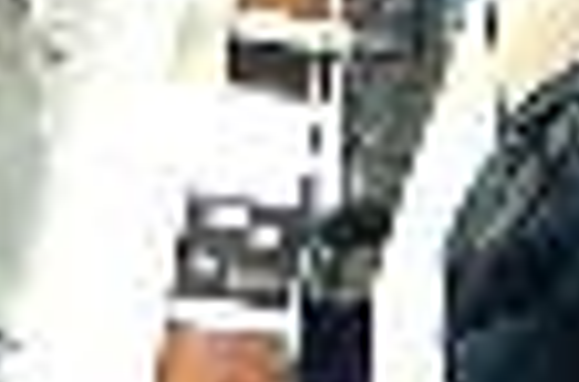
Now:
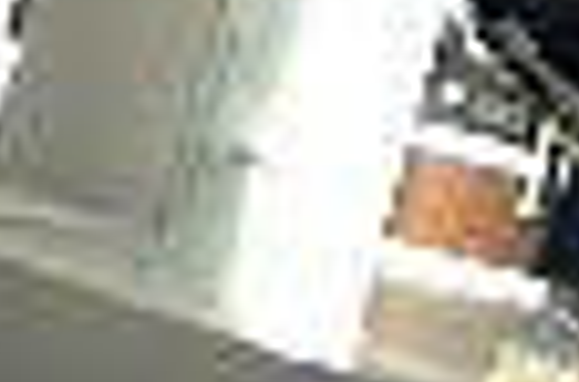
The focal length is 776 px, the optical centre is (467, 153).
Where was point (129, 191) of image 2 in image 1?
out of view
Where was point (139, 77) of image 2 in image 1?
out of view
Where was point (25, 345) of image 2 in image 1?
out of view
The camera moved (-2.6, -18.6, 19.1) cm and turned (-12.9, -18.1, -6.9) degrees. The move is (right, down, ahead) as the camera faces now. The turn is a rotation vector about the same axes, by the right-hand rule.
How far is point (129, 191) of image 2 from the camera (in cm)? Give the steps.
Same point in image 1: out of view, so can't triangulate
Depth by eye ≈ 324.3 cm
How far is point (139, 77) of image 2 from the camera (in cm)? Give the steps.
Same point in image 1: out of view, so can't triangulate
Depth by eye ≈ 331.6 cm
